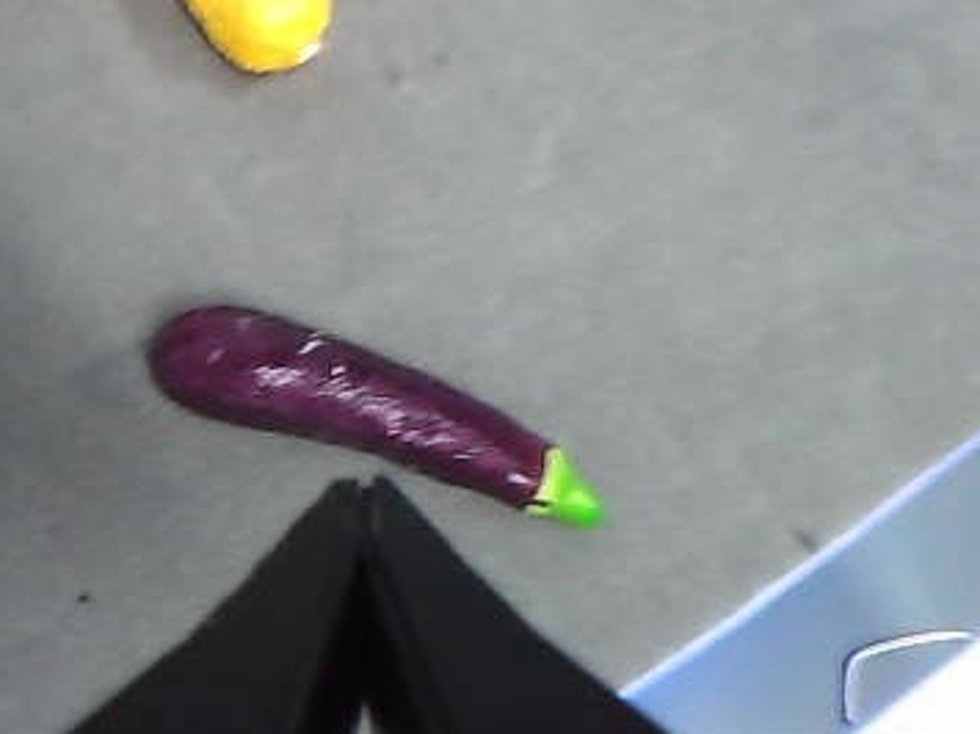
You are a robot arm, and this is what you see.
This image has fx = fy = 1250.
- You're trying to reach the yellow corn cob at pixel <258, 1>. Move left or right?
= left
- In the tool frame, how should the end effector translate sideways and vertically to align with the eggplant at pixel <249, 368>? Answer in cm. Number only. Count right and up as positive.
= (-4.0, -11.3)
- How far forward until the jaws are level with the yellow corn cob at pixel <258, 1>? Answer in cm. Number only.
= 40.1
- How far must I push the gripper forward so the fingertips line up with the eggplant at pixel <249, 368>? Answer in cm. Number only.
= 28.8
